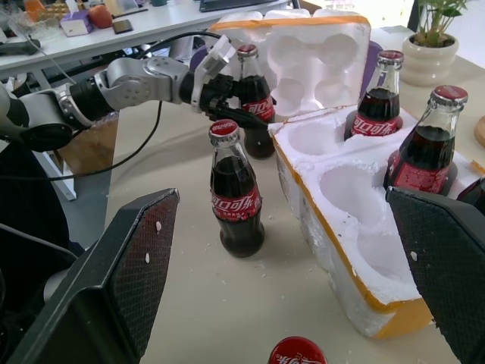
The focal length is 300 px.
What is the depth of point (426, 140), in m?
0.27
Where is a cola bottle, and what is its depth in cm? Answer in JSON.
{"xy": [236, 199], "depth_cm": 30.1}
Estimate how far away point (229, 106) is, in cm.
43.7
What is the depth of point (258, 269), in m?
0.36
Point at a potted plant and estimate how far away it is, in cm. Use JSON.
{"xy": [430, 49], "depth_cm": 56.4}
